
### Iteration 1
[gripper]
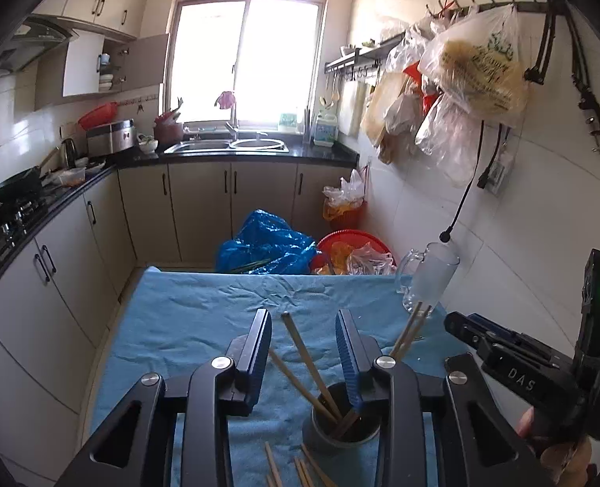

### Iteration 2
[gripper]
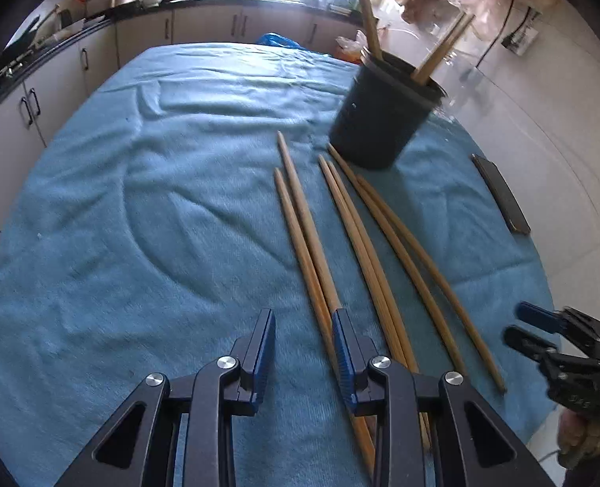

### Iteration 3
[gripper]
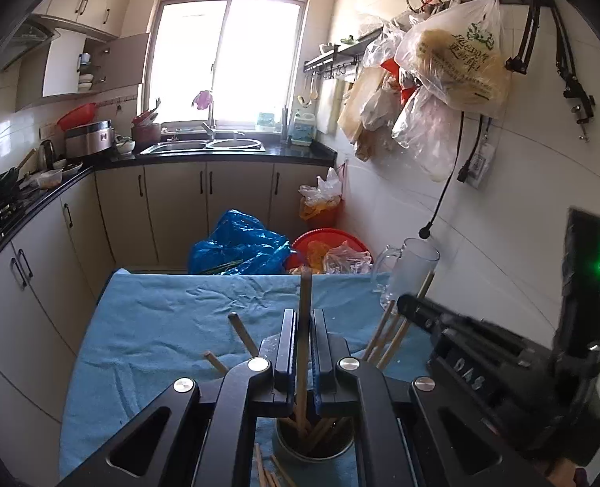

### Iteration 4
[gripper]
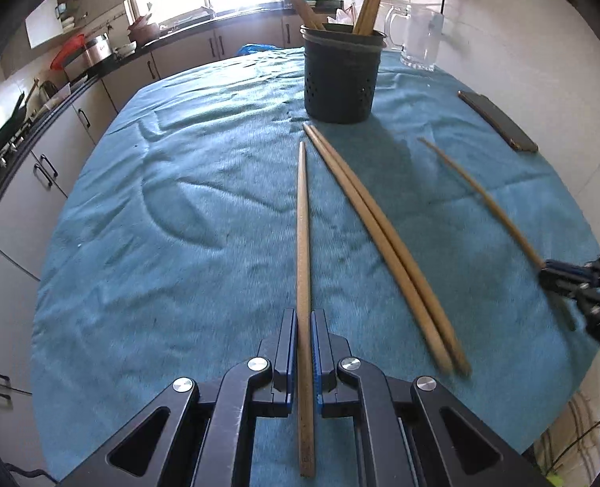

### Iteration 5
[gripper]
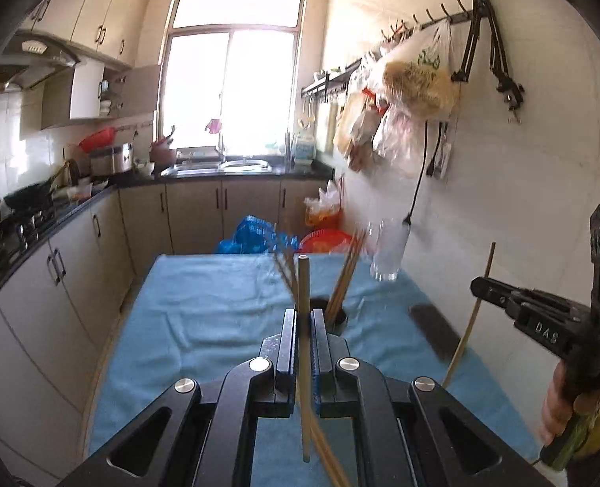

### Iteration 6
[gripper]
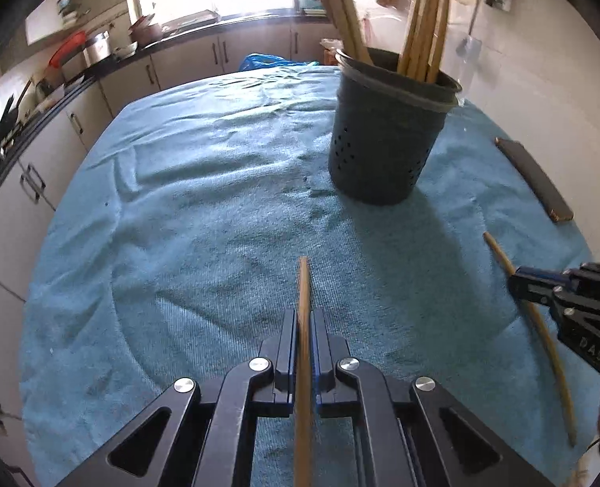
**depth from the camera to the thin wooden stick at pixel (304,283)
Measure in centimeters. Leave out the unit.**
13.5

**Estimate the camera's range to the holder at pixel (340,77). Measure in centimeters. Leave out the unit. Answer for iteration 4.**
18.5

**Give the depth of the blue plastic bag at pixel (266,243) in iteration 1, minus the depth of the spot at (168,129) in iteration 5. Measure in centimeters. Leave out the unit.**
-83.4

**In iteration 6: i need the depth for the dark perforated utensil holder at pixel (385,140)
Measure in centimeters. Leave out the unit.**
13.2

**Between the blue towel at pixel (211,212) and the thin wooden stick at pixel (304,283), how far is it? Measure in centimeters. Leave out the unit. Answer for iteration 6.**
9.1

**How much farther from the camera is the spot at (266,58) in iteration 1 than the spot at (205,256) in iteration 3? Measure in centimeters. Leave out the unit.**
70.3

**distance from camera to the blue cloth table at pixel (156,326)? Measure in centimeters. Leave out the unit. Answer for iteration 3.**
35.5

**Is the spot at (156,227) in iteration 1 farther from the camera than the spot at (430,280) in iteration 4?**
yes

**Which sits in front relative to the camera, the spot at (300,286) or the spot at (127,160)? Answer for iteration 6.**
spot at (300,286)

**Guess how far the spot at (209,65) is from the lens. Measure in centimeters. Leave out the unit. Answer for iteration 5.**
154.8

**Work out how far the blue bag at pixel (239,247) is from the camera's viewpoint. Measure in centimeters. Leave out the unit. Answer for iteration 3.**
80.7

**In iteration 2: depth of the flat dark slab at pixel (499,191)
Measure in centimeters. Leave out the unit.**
29.8

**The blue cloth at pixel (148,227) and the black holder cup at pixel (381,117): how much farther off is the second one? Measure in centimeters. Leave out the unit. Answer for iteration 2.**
3.4

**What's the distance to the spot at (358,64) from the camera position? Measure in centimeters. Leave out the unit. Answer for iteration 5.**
84.0

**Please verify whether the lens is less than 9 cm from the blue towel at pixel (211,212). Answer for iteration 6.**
no

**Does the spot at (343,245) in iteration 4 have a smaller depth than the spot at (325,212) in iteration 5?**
yes

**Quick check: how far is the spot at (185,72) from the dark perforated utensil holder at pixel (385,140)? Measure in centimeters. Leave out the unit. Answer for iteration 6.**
135.5

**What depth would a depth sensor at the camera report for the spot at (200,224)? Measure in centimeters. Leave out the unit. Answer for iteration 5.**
149.1

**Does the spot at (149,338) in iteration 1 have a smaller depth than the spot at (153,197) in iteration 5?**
yes

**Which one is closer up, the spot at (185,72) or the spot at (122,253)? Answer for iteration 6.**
spot at (122,253)

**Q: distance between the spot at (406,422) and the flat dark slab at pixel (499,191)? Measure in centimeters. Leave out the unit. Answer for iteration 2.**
41.8

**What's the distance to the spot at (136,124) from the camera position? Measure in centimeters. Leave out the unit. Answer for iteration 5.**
149.9

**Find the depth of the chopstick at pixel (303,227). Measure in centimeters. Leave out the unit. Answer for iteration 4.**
15.7

